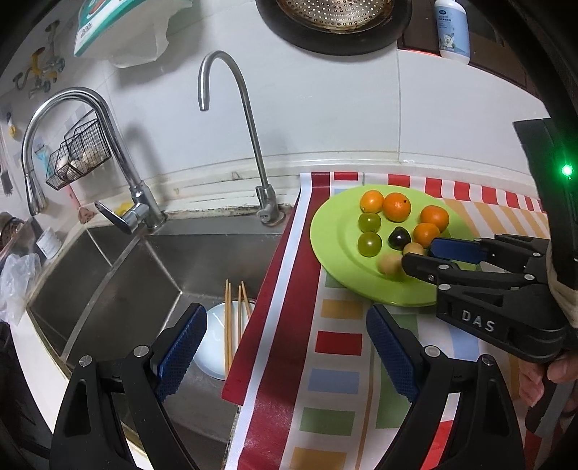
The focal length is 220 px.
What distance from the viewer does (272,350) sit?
18.5 cm

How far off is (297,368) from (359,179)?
0.306 meters

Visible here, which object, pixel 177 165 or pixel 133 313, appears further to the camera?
pixel 177 165

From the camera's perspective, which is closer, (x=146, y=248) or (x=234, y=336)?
(x=234, y=336)

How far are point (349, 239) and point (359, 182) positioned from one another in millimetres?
142

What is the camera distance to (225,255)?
15.26 inches

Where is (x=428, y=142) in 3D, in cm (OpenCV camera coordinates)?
(24.4, -17.8, 29.4)

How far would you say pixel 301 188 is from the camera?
38.0cm

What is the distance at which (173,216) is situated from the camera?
1.400 ft

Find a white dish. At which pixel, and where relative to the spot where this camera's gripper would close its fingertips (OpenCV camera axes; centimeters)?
[213, 340], offset (-13.4, 14.0, 24.0)

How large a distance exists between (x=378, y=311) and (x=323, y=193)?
0.962 feet

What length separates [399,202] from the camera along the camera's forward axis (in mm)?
258

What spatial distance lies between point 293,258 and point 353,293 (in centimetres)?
8.5

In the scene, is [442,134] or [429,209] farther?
[442,134]

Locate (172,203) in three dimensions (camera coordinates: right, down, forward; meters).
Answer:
(-0.259, -0.095, 0.451)

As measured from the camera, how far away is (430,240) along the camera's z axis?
0.216 m

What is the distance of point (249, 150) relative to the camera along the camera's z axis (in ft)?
1.245

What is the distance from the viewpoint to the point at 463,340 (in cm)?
14.7
